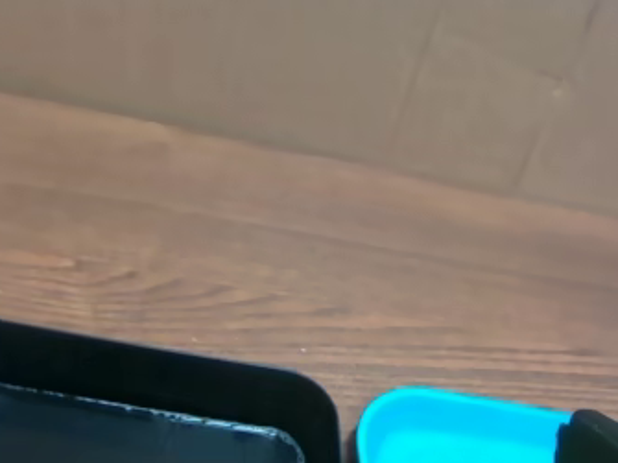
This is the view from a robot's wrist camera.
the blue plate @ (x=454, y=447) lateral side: right
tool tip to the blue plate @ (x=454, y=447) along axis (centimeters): 16.5
